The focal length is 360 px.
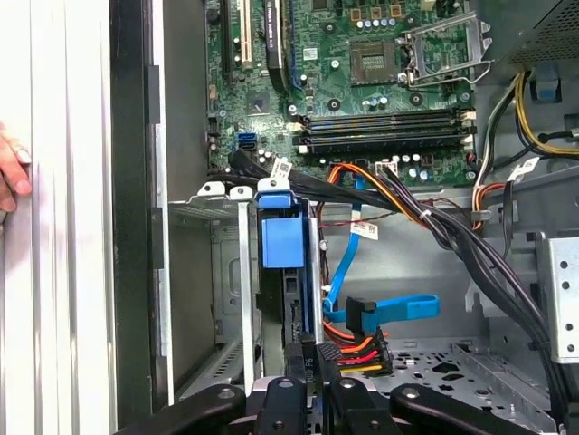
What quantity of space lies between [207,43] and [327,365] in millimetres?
329

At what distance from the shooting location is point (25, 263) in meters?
0.375

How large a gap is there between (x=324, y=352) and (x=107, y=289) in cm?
29.5

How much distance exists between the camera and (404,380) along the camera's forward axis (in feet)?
0.876

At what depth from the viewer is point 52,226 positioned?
0.374 metres

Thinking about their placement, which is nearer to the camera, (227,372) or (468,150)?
(227,372)

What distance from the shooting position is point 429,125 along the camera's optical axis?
1.044 feet

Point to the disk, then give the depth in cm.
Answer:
[281, 237], 19.3 cm

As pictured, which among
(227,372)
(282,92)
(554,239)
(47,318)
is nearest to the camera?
(554,239)

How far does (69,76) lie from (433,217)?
1.292 feet

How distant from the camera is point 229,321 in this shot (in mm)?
346

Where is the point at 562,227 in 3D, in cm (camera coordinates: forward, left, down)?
(21.7, -16.8, 0.3)

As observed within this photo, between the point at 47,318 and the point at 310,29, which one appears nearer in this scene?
the point at 310,29

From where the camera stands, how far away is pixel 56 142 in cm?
37.9

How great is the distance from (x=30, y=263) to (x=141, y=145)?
0.286 metres

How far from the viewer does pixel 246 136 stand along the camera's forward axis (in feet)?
1.102

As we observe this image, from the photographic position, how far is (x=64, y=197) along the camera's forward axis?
14.74 inches

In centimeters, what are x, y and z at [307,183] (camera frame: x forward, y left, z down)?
(26.7, -1.4, -2.9)
